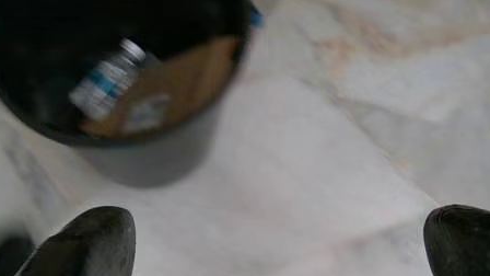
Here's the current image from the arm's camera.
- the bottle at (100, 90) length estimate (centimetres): 13.3
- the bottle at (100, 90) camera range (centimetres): 69.5
